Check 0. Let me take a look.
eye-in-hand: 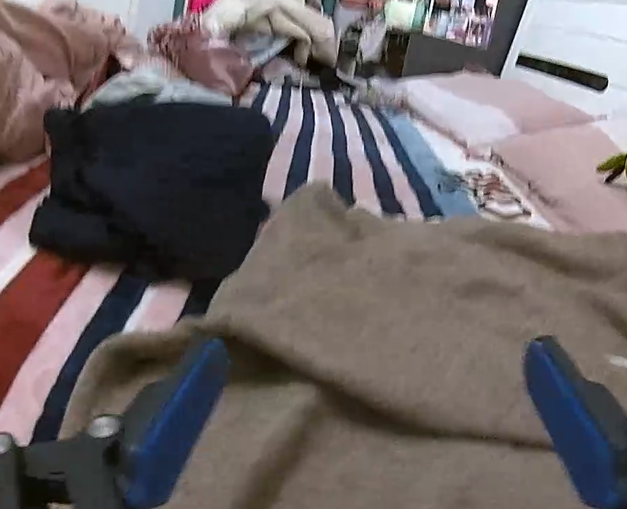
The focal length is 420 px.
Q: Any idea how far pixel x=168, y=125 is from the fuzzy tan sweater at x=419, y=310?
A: 325 mm.
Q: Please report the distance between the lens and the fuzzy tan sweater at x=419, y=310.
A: 328 mm.
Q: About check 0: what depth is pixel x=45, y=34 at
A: 571 mm.
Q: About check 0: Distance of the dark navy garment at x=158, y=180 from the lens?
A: 391 mm.
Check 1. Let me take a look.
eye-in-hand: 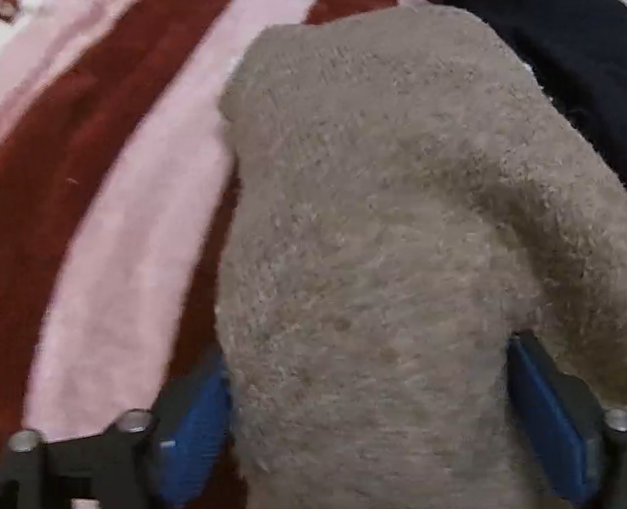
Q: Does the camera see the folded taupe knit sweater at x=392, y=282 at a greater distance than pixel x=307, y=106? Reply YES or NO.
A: NO.
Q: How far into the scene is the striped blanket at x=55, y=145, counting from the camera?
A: 184 mm.
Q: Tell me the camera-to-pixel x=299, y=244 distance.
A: 115 mm.
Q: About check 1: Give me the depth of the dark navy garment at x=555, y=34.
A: 287 mm.
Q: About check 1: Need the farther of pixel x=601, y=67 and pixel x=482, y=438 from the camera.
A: Pixel x=601, y=67.
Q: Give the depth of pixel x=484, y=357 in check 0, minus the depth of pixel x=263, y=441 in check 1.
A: 206 mm.
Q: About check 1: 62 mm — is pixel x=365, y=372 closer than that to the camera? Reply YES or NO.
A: NO.
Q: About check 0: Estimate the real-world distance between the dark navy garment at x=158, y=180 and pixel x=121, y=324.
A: 152 mm.
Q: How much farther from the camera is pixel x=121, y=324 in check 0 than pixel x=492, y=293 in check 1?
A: 199 mm.
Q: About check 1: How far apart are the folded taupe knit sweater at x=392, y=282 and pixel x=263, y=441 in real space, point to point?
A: 52 mm.
